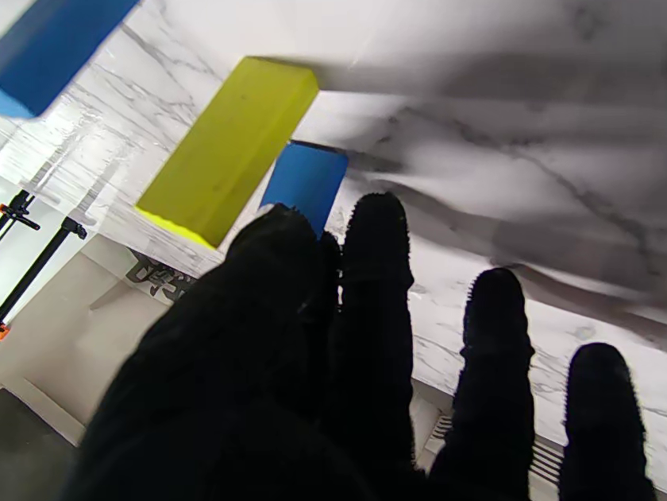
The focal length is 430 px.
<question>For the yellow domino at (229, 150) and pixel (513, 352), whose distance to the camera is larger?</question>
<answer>Pixel (513, 352).</answer>
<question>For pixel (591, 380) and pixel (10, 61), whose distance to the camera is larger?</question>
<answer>Pixel (591, 380).</answer>
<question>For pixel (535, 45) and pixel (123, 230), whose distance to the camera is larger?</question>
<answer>Pixel (123, 230).</answer>
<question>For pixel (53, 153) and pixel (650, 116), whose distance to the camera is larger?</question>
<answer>Pixel (53, 153).</answer>
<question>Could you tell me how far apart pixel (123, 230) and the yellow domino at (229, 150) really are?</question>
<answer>Around 23.2 inches.</answer>
